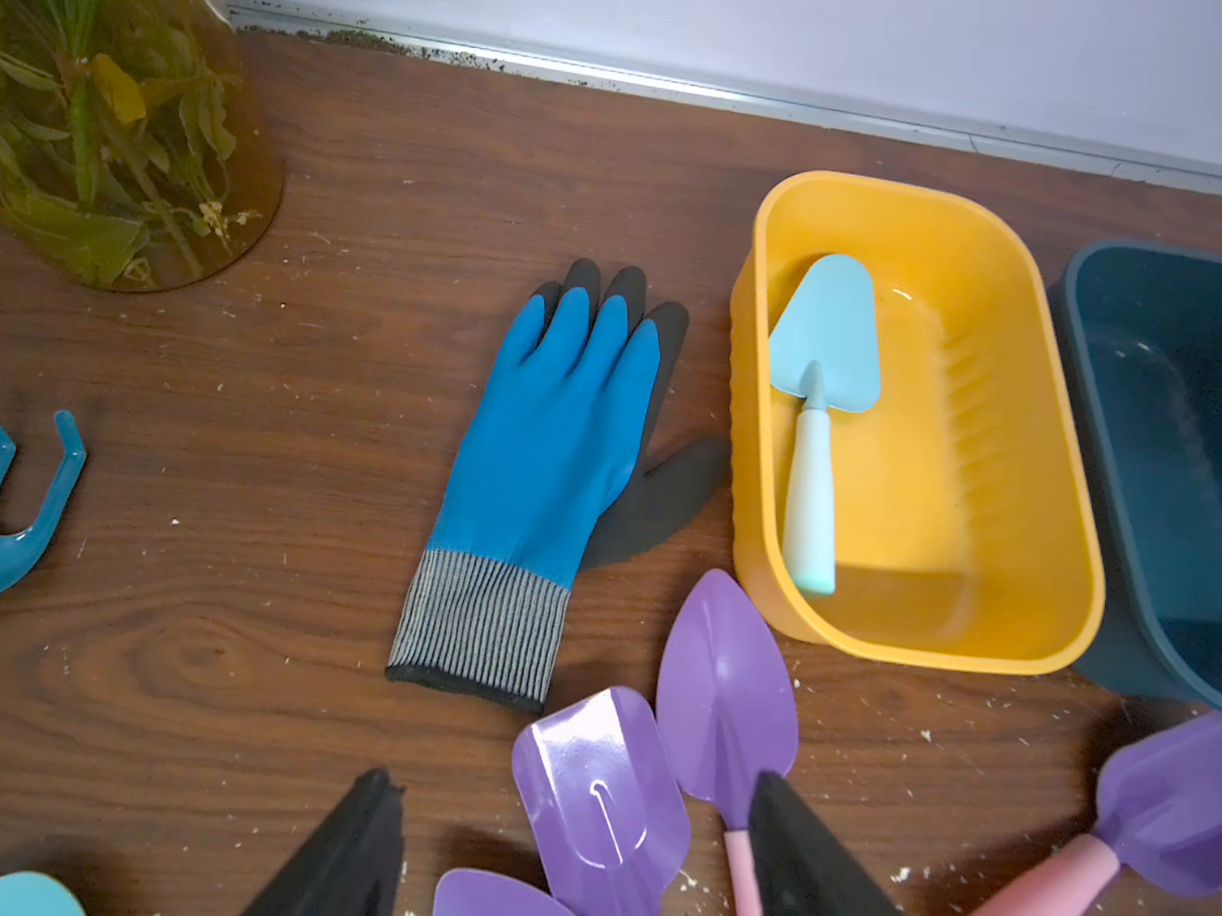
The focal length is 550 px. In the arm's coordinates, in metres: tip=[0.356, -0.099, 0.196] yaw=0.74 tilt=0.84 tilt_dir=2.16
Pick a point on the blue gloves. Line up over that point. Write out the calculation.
Blue gloves: at (562, 431)
Going straight down, the gripper lands at: (505, 717)
Gap right in the picture ≈ 0.025 m
Gap up in the picture ≈ 0.133 m
Picture right, in the arm's axes = (cos(yaw), sin(yaw)) = (cos(0.74), sin(0.74)) = (0.738, 0.674)
Picture up, in the arm's axes = (-sin(yaw), cos(yaw)) = (-0.674, 0.738)
Move = gap right · picture right + gap up · picture up = 0.025 · (0.738, 0.674) + 0.133 · (-0.674, 0.738) = (-0.071, 0.115) m
Goal = tip + move = (0.356, -0.099) + (-0.071, 0.115) = (0.285, 0.016) m
Length of the move = √((-0.071)² + 0.115²) = 0.135 m
Lined up before moving (within 0.02 m)? 0.135 ≥ 0.02, so no
